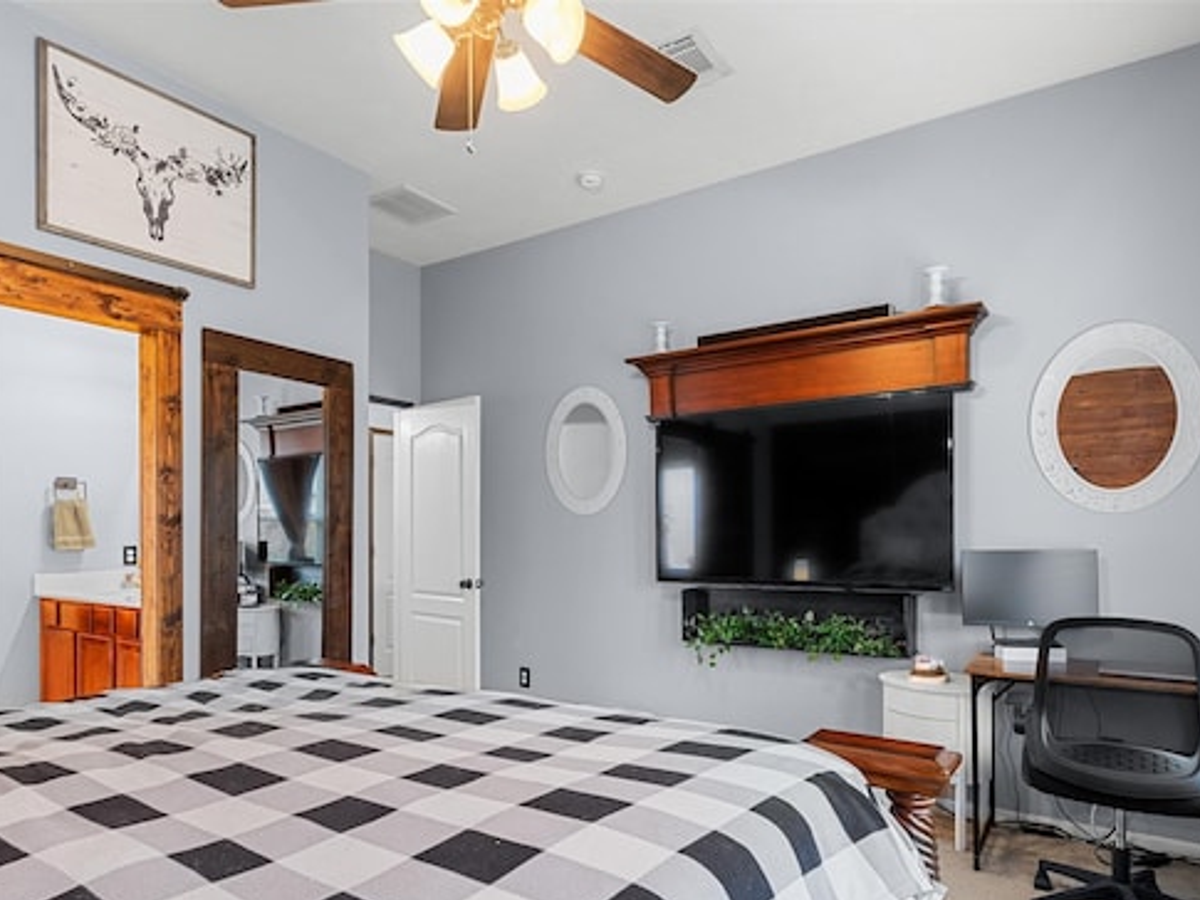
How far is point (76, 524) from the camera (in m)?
3.689
